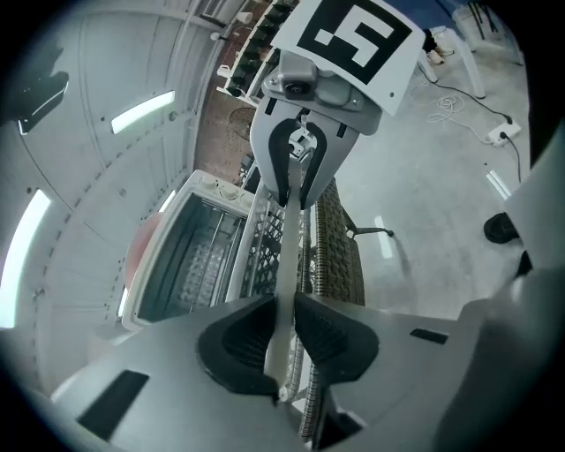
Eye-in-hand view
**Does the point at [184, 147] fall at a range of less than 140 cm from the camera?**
no

